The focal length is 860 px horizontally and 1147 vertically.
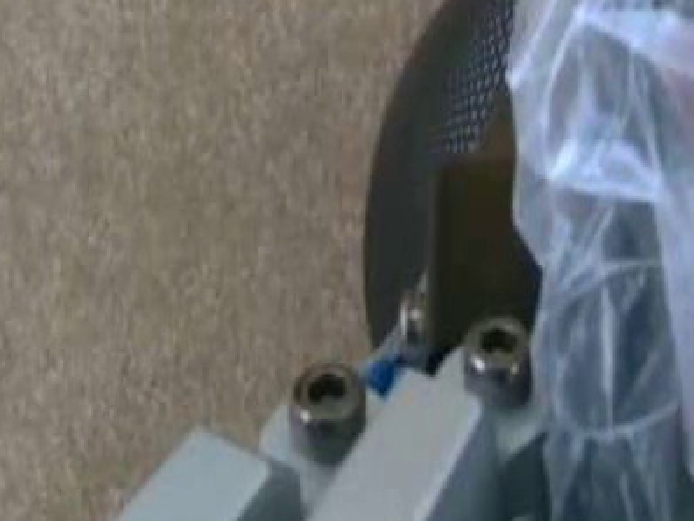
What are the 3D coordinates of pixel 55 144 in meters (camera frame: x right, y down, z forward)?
(-0.126, -0.039, 0.391)

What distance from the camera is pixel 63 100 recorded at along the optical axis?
15.49 inches

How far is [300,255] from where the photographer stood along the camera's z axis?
0.392 m

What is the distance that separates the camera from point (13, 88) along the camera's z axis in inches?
15.47

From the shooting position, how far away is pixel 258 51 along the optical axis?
1.316ft

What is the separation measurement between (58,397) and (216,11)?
143mm

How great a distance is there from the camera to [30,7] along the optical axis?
397mm

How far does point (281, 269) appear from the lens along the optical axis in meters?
0.391

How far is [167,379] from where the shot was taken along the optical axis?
0.383 metres

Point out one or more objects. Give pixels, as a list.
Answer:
- clear plastic liner (645,35)

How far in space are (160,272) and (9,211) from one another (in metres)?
0.066

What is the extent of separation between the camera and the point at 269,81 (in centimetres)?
40.0

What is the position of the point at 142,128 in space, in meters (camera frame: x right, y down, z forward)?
(-0.090, -0.045, 0.394)
